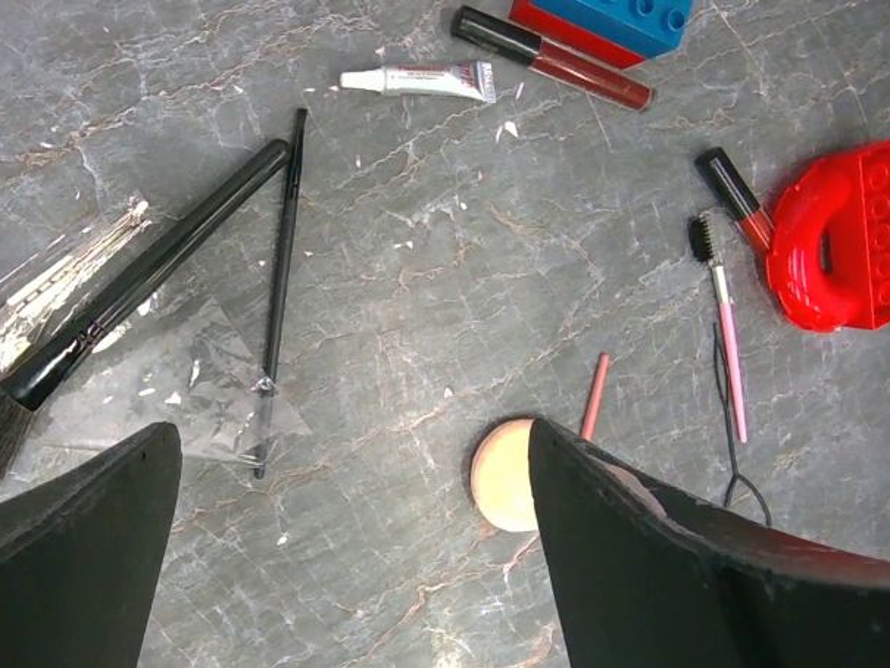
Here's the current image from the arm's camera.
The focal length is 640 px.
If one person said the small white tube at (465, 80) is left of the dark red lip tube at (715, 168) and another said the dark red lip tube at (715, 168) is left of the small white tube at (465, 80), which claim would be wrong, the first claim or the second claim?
The second claim.
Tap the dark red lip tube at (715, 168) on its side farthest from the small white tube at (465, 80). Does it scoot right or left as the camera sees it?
Left.
